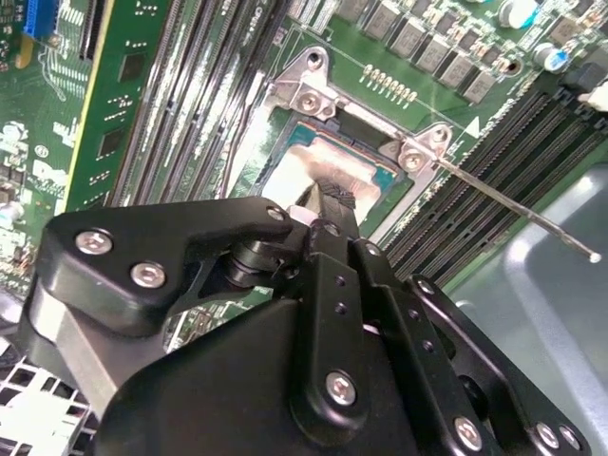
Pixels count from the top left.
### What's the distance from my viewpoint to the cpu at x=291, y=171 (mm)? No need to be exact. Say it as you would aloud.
One hundred fifty millimetres.

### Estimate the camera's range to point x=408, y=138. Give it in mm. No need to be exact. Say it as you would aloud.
One hundred forty-three millimetres.

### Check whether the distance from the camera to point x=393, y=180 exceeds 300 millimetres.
No.

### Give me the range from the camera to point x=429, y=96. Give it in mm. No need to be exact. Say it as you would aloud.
One hundred thirty-eight millimetres.

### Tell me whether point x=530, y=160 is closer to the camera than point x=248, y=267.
No.

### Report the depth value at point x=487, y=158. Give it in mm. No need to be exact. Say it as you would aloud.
One hundred fifty millimetres.

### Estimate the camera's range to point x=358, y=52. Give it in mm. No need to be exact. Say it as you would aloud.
One hundred thirty millimetres.

